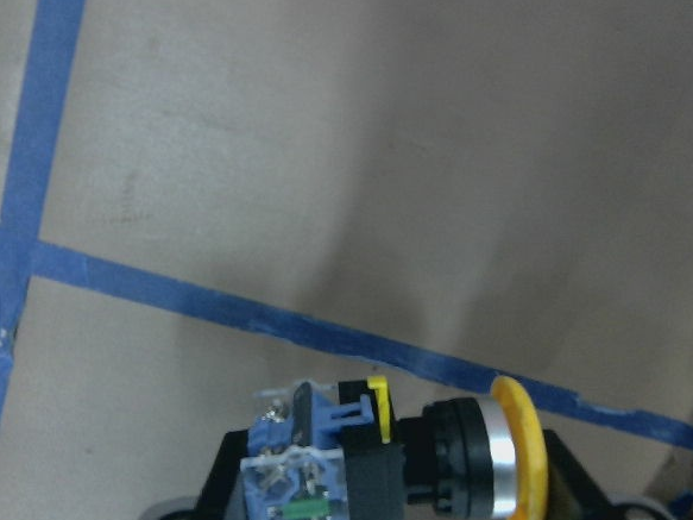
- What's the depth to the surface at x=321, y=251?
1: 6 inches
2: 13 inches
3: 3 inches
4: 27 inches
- 1
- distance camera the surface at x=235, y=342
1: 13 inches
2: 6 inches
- 2
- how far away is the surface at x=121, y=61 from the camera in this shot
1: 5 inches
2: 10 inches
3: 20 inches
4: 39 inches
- 1
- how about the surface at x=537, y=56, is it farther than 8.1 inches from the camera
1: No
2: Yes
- 1
